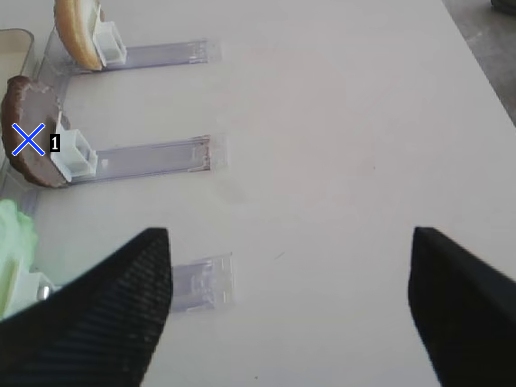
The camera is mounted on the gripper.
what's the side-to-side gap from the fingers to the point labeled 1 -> Estimate: 192 mm left.
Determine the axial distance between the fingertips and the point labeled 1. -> Approximately 208 mm.
